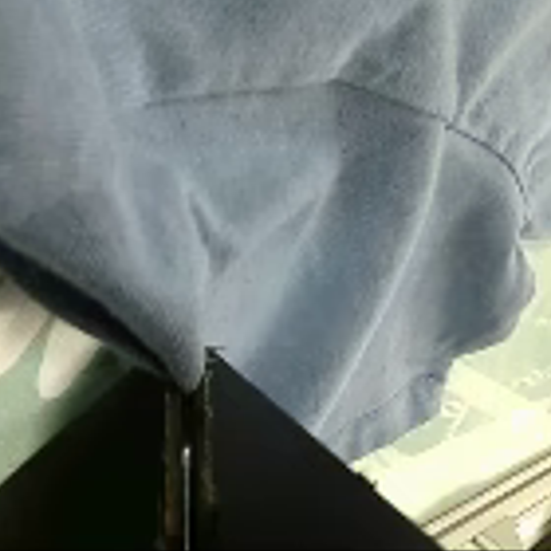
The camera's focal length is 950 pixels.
Roughly how far is pixel (501,482) from pixel (470,497) in the actual scene? -> About 2.9 centimetres, straight-line.
please estimate depth for pixel (501,482) -> It's about 46.3 centimetres away.
how far past pixel (478,450) is pixel (521,505), depth-wise -> Around 10.8 centimetres deeper.
Are the camera and pixel (470,497) separated by more than 80 centimetres? Yes or no? -> No
Which has the lower depth value, pixel (545,391) or pixel (1,446)? -> Closer: pixel (1,446)
Work out how far pixel (537,482) is from pixel (1,446). -> Best guess: 38.9 centimetres.
